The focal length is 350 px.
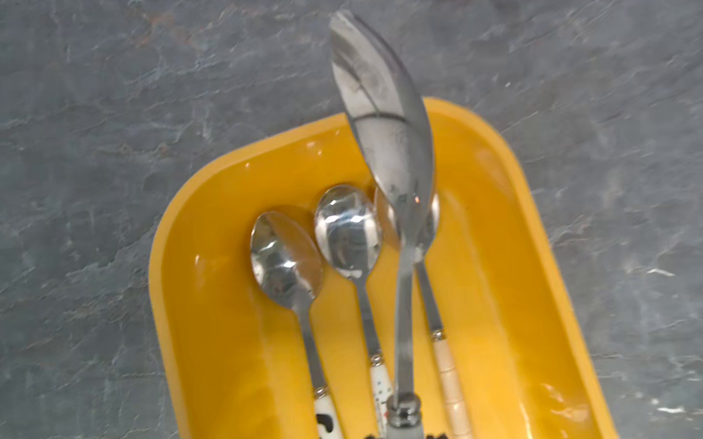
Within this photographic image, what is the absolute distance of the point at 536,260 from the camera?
0.138 metres

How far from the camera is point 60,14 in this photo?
27.9 cm

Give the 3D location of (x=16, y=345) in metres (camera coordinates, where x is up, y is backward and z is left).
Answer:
(-0.073, -0.239, 0.199)

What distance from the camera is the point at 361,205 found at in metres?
0.194

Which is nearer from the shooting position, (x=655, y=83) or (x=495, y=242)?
(x=495, y=242)

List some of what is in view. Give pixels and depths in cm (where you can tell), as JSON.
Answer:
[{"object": "silver spoon", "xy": [389, 120]}, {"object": "storage box", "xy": [512, 284], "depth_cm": 16.7}]

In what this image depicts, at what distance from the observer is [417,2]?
0.240 meters

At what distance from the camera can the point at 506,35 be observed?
227 mm

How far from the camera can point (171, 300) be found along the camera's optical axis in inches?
6.34

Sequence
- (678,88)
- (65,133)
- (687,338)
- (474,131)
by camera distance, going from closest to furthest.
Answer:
(474,131) < (687,338) < (678,88) < (65,133)

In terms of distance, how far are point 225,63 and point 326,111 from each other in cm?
7.4

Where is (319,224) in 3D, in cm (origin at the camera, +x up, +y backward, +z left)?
(-0.3, -19.8, 1.6)

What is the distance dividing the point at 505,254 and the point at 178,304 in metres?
0.153

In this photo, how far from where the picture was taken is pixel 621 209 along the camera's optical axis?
0.194 m

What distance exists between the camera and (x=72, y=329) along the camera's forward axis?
23.5 centimetres

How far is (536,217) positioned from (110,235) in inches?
9.78

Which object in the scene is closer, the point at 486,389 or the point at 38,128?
the point at 486,389

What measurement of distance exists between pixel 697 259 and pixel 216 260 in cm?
27.8
